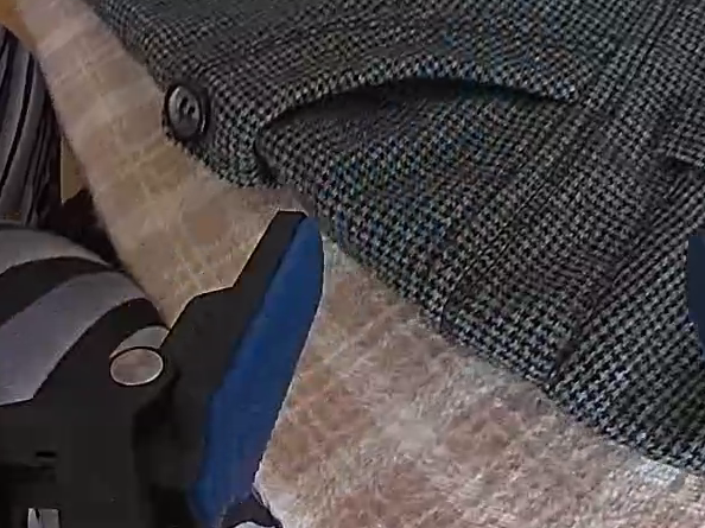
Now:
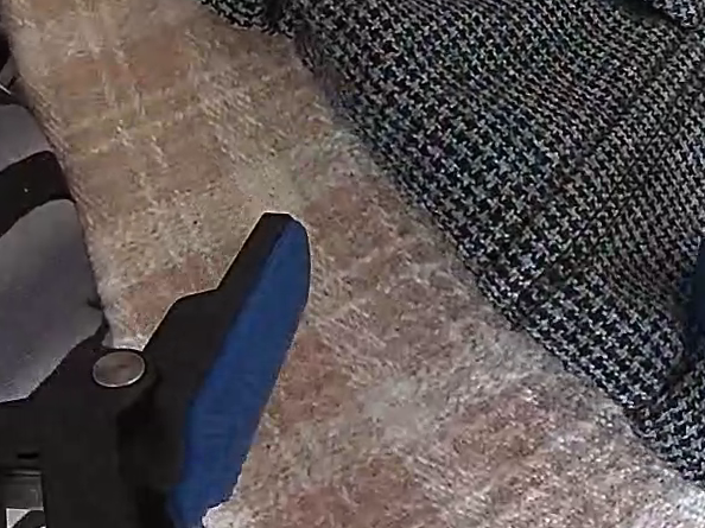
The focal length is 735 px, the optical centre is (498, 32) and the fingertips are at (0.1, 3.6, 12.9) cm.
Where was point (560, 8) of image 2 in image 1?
[463, 118]
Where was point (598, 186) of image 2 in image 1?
[484, 233]
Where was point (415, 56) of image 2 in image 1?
[345, 178]
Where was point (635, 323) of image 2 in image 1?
[518, 322]
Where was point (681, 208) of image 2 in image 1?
[573, 234]
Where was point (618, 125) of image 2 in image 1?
[506, 187]
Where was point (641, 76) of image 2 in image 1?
[530, 149]
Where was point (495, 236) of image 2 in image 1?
[413, 282]
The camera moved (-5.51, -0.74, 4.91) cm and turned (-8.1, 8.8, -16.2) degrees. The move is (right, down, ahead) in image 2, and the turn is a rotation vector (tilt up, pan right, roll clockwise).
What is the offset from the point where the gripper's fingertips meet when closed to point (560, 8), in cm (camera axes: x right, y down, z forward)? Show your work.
In image 1: (463, 118)
Lens distortion: small
With the camera's turn undone = (463, 118) rotated by (8.1, -8.8, 16.2) degrees = (342, -14)
Shift in x = 342 − 560 = -218 px
Pixels from centre = 342 − 498 = -156 px
Depth = (focal length × move right − pixels from centre × move ahead) / shift = (735 × (-5.51) − (-156) × 4.91) / (-218) = (-4049.85 − (-765.96)) / (-218) = -3283.89 / (-218) = 15.1 cm
Right of the camera = (x − centre x) × depth / focal length = (560 − 498) × 15.1 / 735 = 1.3 cm
Down from the camera = (y − centre y) × depth / focal length = (8 − 32) × 15.1 / 735 = -0.5 cm
From the fingertips = (right, down, depth) − fingertips = (1.3, -0.5, 15.1) − (0.1, 3.6, 12.9) = (1.2, -4.1, 2.2) cm
Is that point where the fingertips would close? no
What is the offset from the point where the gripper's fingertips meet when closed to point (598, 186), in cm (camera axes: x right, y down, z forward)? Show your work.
In image 1: (484, 233)
Lens distortion: small
With the camera's turn undone = (484, 233) rotated by (8.1, -8.8, 16.2) degrees = (332, 101)
Shift in x = 332 − 598 = -266 px
Pixels from centre = 332 − 498 = -166 px
Depth = (focal length × move right − pixels from centre × move ahead) / shift = (735 × (-5.51) − (-166) × 4.91) / (-266) = (-4049.85 − (-815.06)) / (-266) = -3234.79 / (-266) = 12.2 cm
Right of the camera = (x − centre x) × depth / focal length = (598 − 498) × 12.2 / 735 = 1.7 cm
Down from the camera = (y − centre y) × depth / focal length = (186 − 32) × 12.2 / 735 = 2.6 cm
From the fingertips = (right, down, depth) − fingertips = (1.7, 2.6, 12.2) − (0.1, 3.6, 12.9) = (1.6, -1.0, -0.7) cm
Is that point where the fingertips would close? maybe
